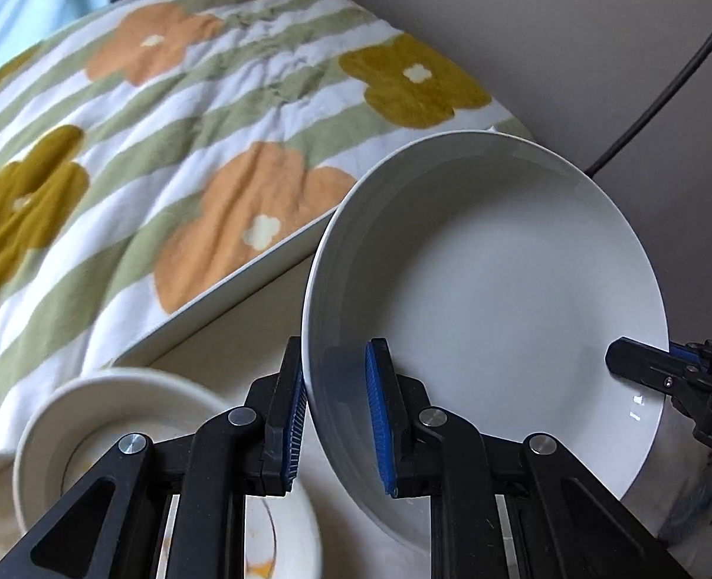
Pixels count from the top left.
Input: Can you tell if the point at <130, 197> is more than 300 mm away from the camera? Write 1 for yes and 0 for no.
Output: 1
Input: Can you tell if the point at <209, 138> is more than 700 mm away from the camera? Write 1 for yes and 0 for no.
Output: 0
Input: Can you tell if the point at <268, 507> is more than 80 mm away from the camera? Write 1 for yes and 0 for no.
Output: 1
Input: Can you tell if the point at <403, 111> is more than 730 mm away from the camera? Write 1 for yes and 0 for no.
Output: 0
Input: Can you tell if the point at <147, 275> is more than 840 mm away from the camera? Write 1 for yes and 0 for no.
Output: 0
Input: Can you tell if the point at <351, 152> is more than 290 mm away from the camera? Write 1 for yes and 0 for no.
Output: 1
